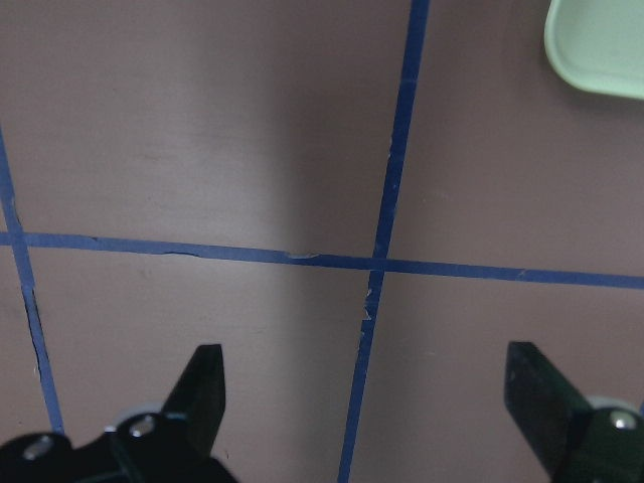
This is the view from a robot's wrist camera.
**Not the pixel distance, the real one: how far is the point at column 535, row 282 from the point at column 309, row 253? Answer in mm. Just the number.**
160

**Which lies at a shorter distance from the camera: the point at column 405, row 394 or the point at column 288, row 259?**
point at column 288, row 259

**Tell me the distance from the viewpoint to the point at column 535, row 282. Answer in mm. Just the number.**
329

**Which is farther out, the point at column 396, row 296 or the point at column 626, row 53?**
point at column 396, row 296

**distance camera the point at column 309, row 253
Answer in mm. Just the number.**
315

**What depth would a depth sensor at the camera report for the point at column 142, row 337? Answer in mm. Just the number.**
342

